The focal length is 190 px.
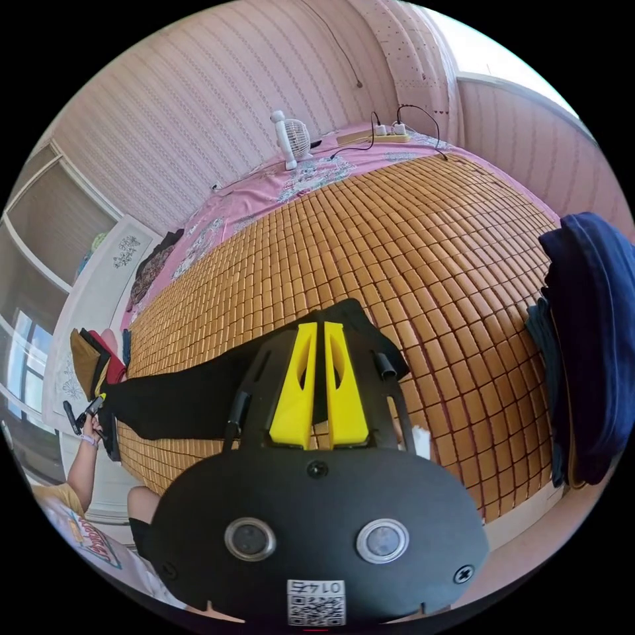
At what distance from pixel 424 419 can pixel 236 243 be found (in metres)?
0.73

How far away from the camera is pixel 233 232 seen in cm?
68.4

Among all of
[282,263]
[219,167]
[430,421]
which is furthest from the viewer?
[219,167]

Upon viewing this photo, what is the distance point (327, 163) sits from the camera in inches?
26.85

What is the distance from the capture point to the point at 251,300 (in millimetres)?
431

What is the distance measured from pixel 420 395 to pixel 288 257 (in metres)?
0.41

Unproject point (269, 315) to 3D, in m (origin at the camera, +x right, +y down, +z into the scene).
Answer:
(-0.098, -0.014, 0.390)

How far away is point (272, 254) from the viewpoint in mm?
486

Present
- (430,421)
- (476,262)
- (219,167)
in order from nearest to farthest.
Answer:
1. (430,421)
2. (476,262)
3. (219,167)

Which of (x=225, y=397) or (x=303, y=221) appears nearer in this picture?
(x=225, y=397)

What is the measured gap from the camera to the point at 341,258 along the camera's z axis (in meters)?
0.38

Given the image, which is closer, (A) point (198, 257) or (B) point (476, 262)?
(B) point (476, 262)

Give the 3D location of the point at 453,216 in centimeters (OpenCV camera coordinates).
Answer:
(31.2, -23.7, 31.0)

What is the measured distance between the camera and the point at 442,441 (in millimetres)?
177

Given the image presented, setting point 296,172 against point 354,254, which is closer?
point 354,254

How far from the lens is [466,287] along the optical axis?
0.799 feet

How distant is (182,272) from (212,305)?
49.7cm

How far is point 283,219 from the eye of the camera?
558 mm

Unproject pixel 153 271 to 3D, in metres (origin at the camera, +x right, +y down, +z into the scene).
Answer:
(-1.180, -0.365, 1.015)

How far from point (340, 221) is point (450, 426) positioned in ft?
1.58

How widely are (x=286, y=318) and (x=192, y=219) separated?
1649mm

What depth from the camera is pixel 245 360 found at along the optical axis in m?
0.36

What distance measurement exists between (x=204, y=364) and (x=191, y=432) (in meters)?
0.17
